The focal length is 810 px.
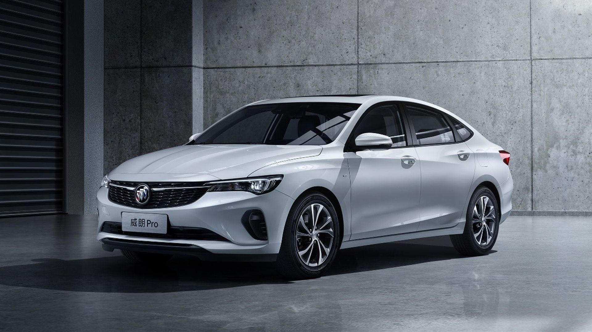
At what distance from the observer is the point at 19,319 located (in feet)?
16.8

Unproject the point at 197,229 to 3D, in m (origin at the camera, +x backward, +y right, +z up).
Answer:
(-6.29, -0.76, -0.49)

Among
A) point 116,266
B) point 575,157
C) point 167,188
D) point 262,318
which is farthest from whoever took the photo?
point 575,157

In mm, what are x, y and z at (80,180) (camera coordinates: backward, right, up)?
(-14742, -3907, -268)

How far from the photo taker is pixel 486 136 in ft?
47.0

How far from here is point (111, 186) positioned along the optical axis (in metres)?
6.91

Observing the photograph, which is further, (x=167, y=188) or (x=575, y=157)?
(x=575, y=157)

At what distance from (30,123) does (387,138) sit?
28.8ft

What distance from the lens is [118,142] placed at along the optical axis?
15305 mm

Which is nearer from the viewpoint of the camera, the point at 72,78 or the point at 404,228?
the point at 404,228

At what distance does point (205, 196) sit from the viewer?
630 cm

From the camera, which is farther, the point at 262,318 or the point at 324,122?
the point at 324,122

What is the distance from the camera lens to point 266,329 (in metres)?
4.84

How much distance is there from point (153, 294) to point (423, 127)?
3516 millimetres

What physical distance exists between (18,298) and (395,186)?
3.46 metres

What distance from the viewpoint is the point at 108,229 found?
684cm

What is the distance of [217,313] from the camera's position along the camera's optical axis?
17.5 feet

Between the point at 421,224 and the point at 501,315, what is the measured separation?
2.64 m

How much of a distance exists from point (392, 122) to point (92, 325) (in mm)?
3972

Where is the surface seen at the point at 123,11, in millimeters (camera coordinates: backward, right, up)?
(-15391, -3252, 2918)

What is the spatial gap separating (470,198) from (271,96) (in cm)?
710

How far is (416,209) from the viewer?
7824 mm

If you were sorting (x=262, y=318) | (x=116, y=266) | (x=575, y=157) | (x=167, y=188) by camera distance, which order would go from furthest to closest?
1. (x=575, y=157)
2. (x=116, y=266)
3. (x=167, y=188)
4. (x=262, y=318)
